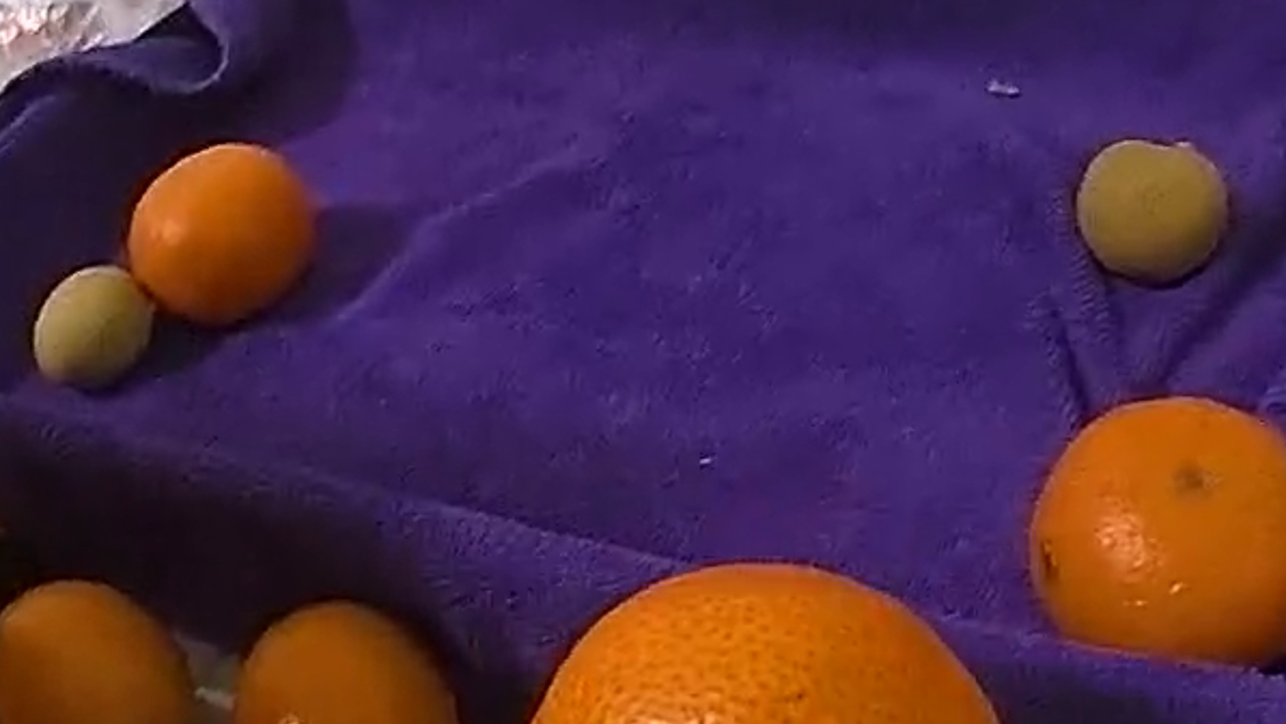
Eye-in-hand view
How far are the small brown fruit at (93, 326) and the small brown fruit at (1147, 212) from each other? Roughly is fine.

Estimated: 201 mm.

